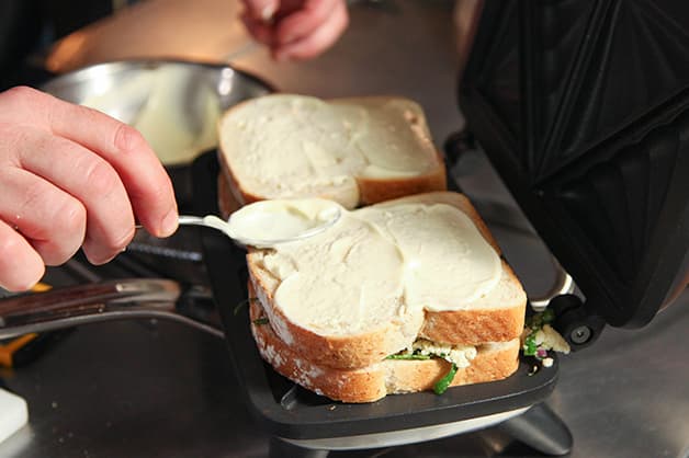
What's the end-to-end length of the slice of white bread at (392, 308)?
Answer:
approx. 120 millimetres
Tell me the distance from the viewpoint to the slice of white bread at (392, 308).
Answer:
approx. 712 millimetres
